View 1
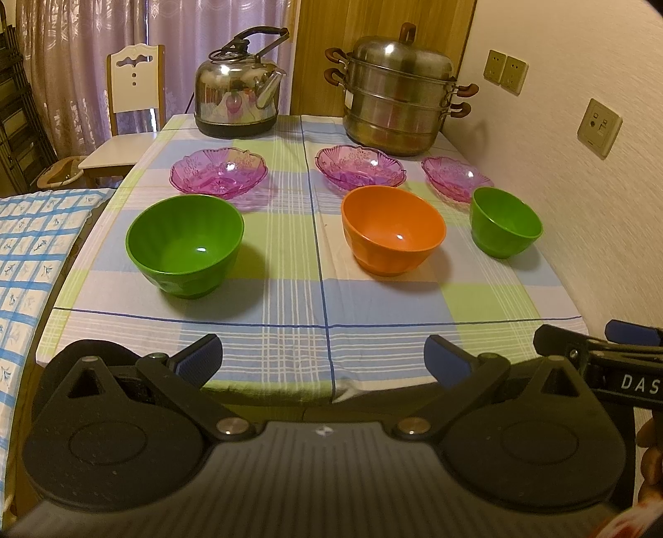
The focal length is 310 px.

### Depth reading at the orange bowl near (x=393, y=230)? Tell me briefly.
I'd say 47.7cm.

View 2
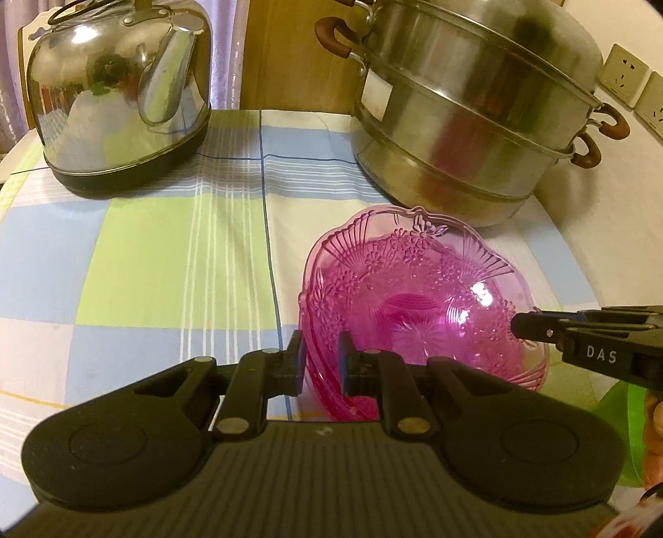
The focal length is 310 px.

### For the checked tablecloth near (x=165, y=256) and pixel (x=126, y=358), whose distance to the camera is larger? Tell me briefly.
My answer is the checked tablecloth near (x=165, y=256).

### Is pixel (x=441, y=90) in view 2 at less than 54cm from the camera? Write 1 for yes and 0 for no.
1

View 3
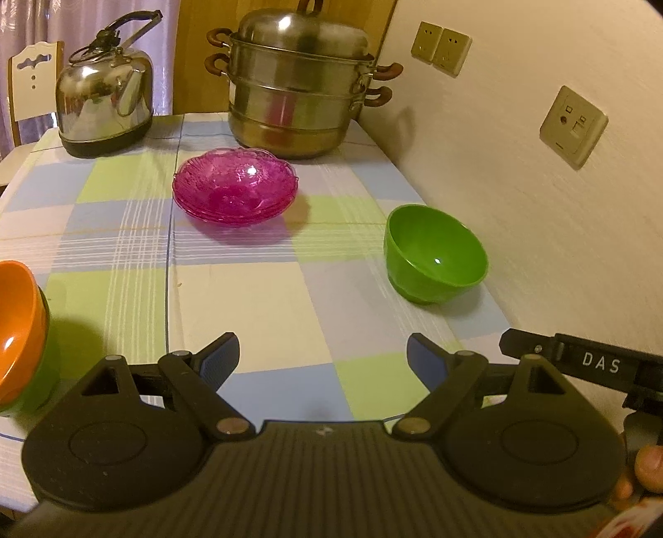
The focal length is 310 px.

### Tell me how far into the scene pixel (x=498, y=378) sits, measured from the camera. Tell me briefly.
Roughly 8.3cm.

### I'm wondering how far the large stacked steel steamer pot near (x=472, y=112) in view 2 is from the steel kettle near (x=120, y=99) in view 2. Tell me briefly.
~30.8cm

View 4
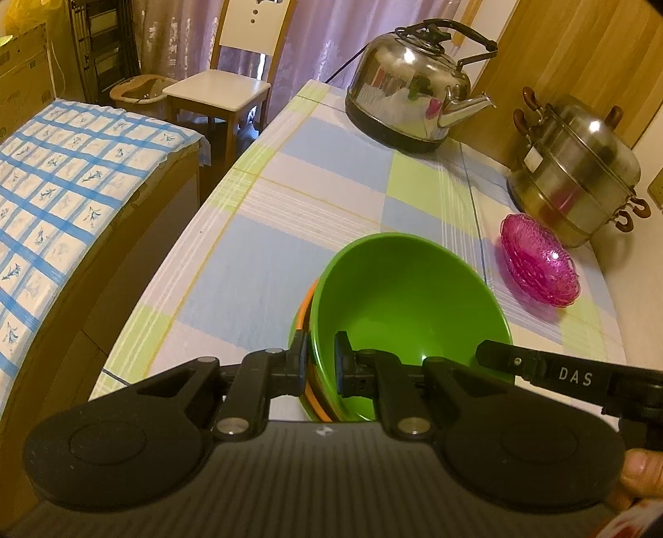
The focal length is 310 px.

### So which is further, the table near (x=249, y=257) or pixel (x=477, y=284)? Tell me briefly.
Probably the table near (x=249, y=257).

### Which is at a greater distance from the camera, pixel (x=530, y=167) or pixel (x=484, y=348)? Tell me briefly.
Pixel (x=530, y=167) is the farther one.

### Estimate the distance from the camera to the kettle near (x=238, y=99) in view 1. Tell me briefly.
I'd say 63.7cm.

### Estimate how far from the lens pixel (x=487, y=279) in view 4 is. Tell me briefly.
41.1cm, roughly.

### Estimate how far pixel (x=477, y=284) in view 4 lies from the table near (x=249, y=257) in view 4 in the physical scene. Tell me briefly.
The distance is about 22.3cm.

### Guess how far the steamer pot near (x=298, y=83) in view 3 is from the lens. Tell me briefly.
The depth is 45.6cm.

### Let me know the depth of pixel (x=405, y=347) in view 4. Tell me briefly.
The depth is 22.8cm.

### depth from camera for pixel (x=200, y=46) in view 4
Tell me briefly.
The camera is 130.7cm from pixel (x=200, y=46) in view 4.

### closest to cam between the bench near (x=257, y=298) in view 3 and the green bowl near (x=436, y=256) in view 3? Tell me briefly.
The bench is nearer the lens.

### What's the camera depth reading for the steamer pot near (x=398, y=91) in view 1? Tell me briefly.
The steamer pot near (x=398, y=91) in view 1 sits about 59.9cm away.

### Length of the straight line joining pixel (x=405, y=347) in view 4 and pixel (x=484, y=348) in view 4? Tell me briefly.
roughly 6.7cm

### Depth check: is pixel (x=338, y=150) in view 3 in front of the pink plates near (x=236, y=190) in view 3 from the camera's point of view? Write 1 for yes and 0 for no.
0

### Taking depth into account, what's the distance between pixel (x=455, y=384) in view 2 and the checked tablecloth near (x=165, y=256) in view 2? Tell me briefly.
About 25.0cm apart.

